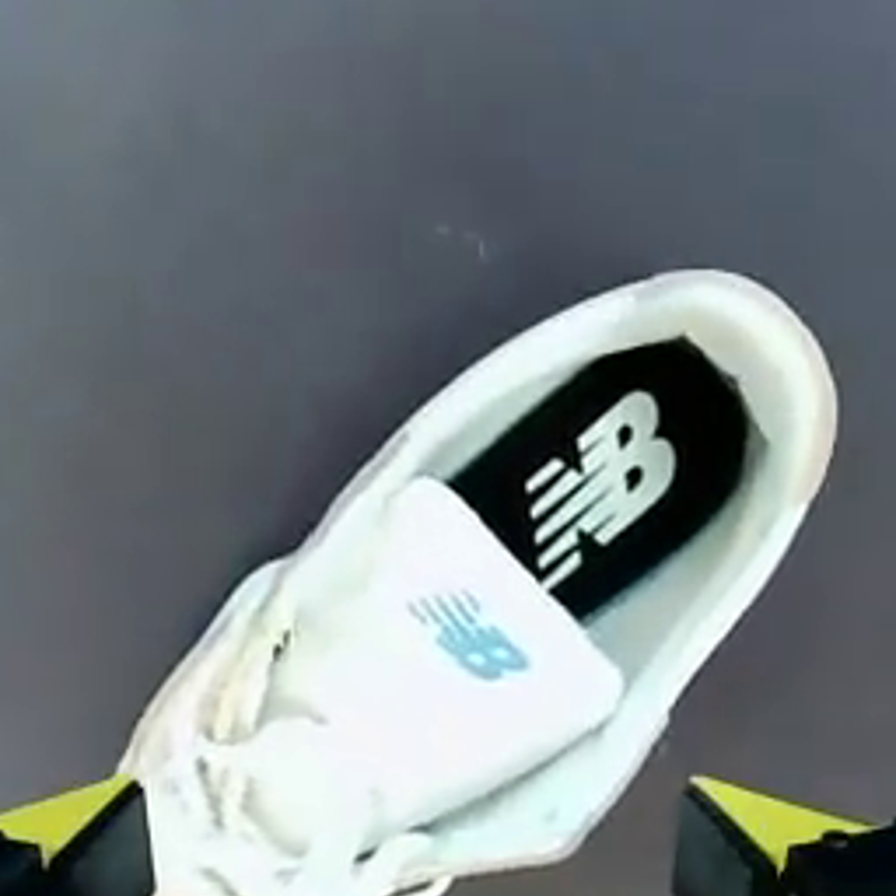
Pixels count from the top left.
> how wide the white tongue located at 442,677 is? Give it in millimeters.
60mm.
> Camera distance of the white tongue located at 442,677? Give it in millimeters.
157mm.
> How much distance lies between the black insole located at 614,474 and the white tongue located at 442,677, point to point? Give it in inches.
3in.
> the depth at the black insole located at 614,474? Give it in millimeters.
203mm.
